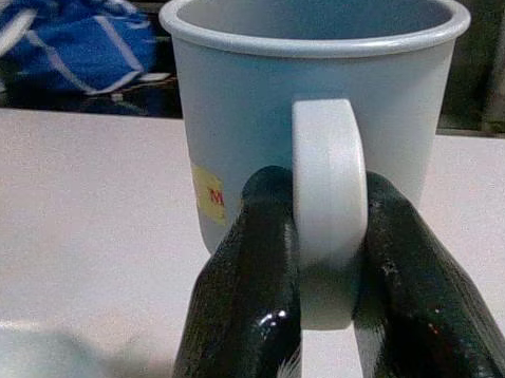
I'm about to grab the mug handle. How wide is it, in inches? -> Maybe 0.5 inches.
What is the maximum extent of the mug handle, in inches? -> 1.8 inches end to end.
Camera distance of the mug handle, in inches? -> 2.9 inches or so.
